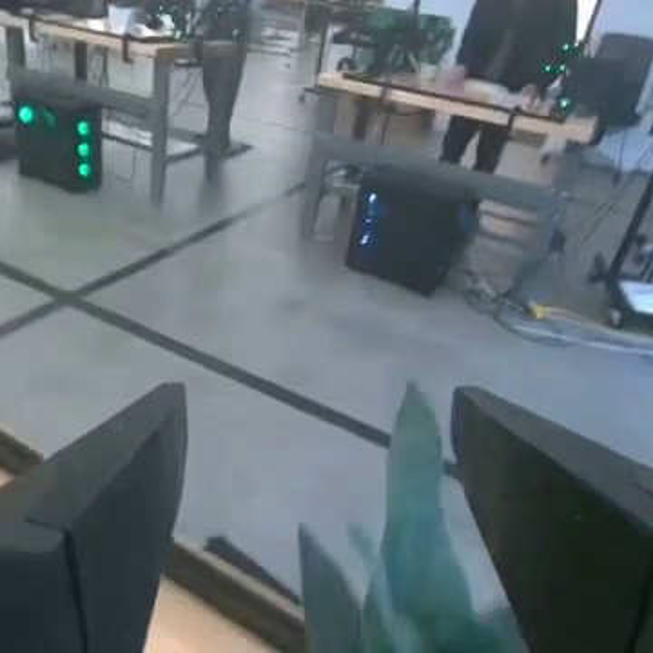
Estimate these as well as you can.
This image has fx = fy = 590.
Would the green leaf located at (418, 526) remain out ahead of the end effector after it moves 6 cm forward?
Yes.

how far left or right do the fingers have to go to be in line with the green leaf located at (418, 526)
Right: 5.7 cm.

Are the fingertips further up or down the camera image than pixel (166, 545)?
Up.

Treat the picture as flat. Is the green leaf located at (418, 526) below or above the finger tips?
Below.

